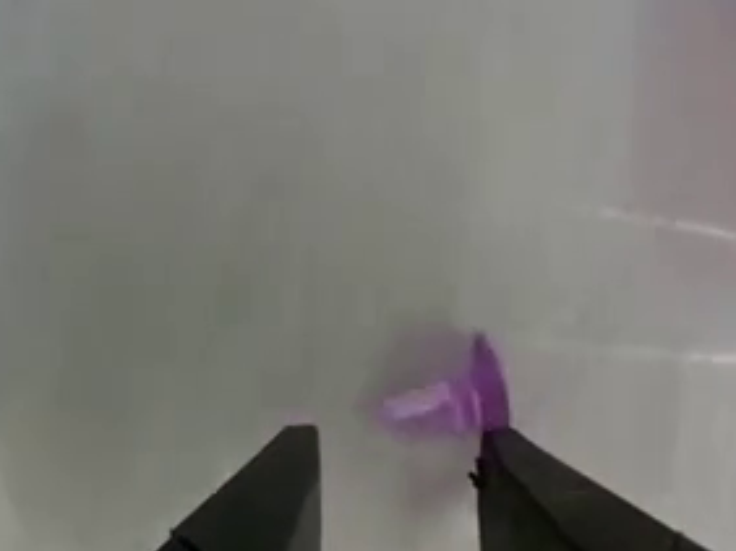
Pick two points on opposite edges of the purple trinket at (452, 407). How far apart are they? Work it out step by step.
Real size ~ 1.8 cm
Endpoints: (419, 432), (502, 372)
Apparent size = sqrt((502 - 419)**2 + (432 - 372)**2) = 102 px
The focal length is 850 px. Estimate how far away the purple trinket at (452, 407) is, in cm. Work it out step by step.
Depth = focal length * real size / apparent size = 850 * 1.8 / 102 = 15.0 cm
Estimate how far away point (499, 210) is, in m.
0.145
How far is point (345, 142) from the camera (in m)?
0.136
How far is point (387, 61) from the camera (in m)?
0.136
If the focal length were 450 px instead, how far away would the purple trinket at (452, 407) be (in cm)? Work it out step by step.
Depth = focal length * real size / apparent size = 450 * 1.8 / 102 = 7.9 cm
